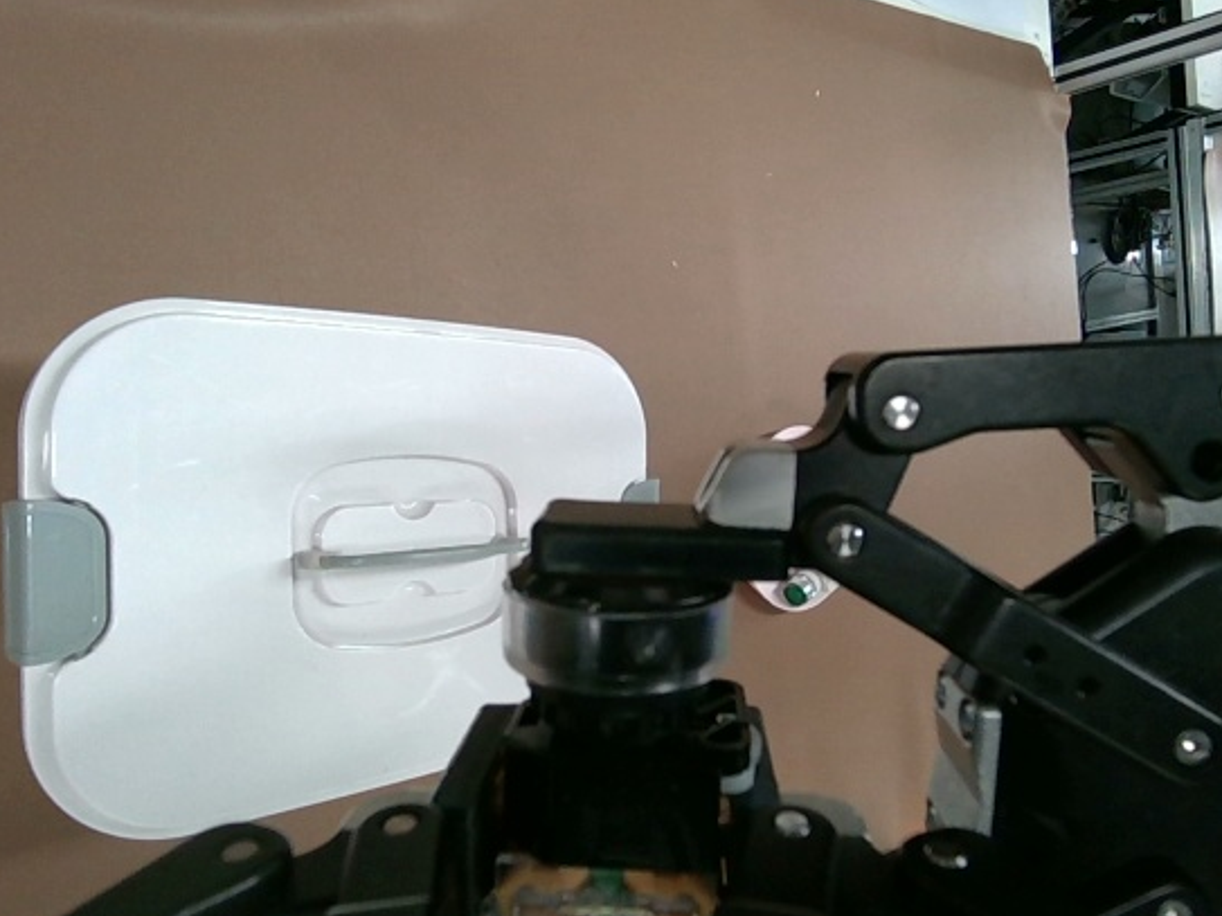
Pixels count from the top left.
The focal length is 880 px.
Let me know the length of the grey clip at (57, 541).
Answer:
around 64 millimetres
